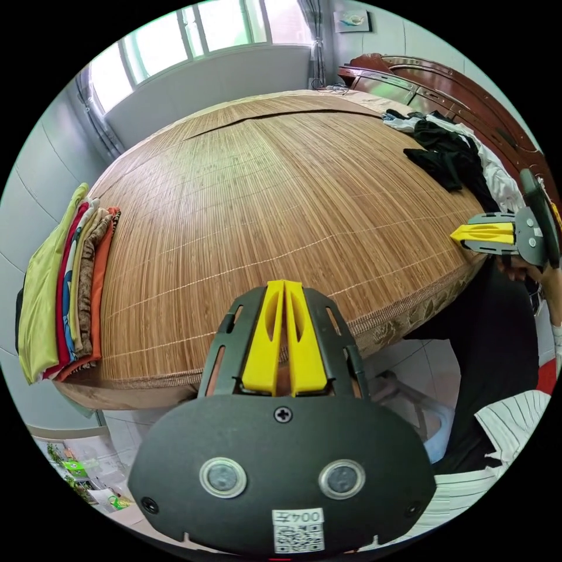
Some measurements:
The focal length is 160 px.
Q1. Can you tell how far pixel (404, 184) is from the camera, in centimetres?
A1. 34.0

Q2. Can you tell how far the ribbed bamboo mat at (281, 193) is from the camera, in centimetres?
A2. 34.3

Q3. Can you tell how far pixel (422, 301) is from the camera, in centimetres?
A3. 23.0

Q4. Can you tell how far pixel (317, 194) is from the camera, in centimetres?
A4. 33.3

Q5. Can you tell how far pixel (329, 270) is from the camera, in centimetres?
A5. 25.9

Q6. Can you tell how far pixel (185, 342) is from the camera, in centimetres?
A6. 23.6

